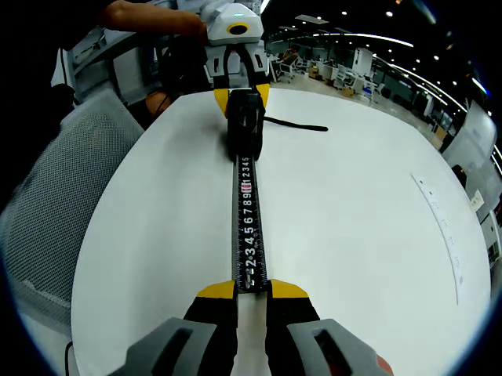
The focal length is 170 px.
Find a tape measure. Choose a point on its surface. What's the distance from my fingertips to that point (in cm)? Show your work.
Where the fingertips would meet: at (258, 275), depth ~ 12.5 cm
Tape measure: at (249, 266), depth ~ 12.2 cm
Forward = object depth - fingertip depth = 12.2 - 12.5 = -0.3 cm
Right of the fingertips ~ -0.7 cm
Down from the fingertips ~ -1.0 cm
Distance = sqrt(forward**2 + right**2 + down**2) = sqrt((-0.3)**2 + (-0.7)**2 + (-1.0)**2) = 1.3 cm
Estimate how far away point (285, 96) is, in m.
0.426
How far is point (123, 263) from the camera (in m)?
0.125
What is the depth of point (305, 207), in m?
0.176
